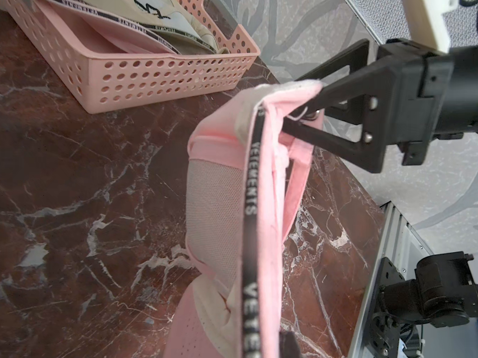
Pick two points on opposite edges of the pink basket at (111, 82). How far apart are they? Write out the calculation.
Actual size ~ 28.4 cm
Opposite edges: (43, 56), (257, 56)
Apparent size = 257 - 43 = 214 px
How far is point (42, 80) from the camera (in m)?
0.265
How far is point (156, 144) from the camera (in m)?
0.316
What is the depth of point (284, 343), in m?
0.080
